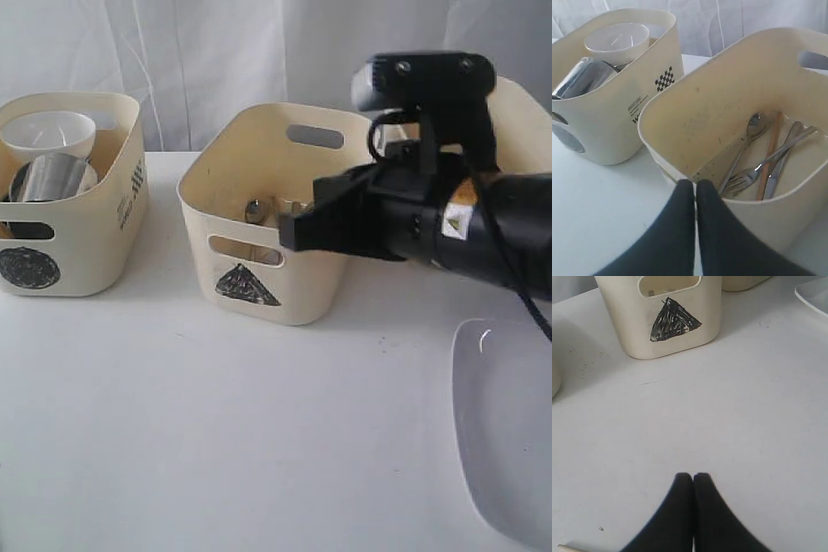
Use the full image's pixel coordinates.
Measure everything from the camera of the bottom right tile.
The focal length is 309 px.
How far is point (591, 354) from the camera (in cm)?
49.7
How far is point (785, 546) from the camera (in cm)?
22.8
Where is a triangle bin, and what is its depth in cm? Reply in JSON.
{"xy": [677, 320], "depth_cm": 42.3}
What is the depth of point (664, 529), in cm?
7.8
